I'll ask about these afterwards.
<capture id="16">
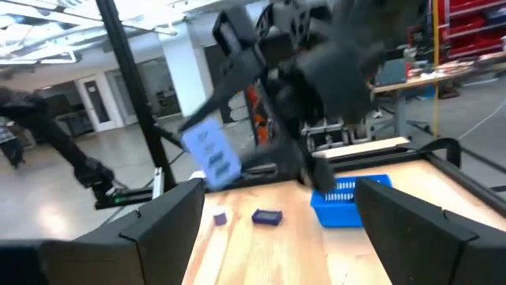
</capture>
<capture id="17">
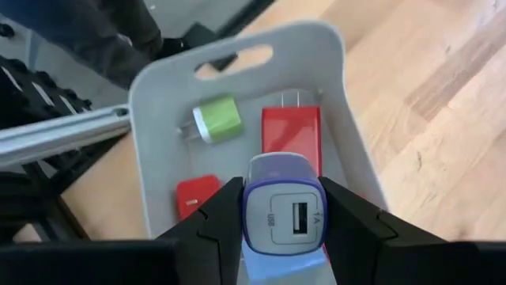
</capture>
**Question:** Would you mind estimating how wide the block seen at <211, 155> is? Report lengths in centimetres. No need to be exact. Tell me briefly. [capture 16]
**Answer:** roughly 3 centimetres

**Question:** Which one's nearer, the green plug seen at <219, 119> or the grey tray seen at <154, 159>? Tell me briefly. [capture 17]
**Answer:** The grey tray is the nearer one.

